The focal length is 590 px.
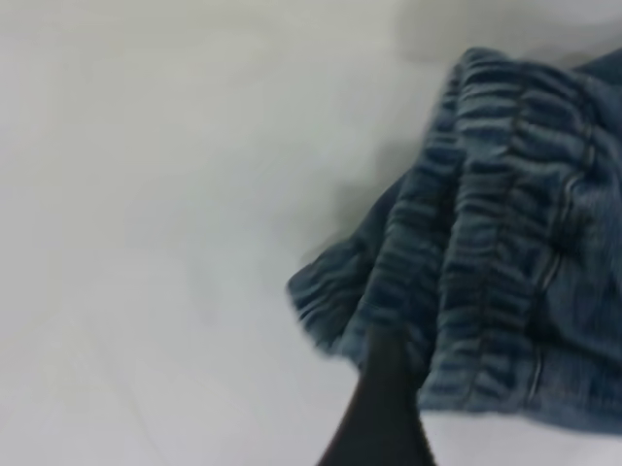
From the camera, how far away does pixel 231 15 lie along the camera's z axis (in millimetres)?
280

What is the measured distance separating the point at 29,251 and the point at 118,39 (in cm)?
13.5

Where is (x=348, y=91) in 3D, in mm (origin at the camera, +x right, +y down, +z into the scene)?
(14, -69, 275)

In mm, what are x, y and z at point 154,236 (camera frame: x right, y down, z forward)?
(-89, -2, 325)

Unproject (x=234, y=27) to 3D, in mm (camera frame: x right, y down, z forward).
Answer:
(-39, -100, 281)

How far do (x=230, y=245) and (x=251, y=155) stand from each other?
50mm

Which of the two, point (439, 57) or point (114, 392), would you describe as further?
point (114, 392)

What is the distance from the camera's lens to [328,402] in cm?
32.6

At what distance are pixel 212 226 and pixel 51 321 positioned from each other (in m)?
0.125

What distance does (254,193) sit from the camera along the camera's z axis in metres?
0.302

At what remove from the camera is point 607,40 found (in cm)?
24.7

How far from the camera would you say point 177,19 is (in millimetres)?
287

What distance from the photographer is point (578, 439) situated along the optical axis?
0.983ft

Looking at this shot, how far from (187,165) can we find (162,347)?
10.9 cm

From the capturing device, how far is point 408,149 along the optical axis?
0.276 meters

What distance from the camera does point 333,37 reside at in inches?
10.65

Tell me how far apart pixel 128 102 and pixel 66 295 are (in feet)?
0.400

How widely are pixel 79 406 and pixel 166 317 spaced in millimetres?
90

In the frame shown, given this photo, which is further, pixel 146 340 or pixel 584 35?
pixel 146 340

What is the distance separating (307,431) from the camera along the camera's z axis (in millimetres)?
336
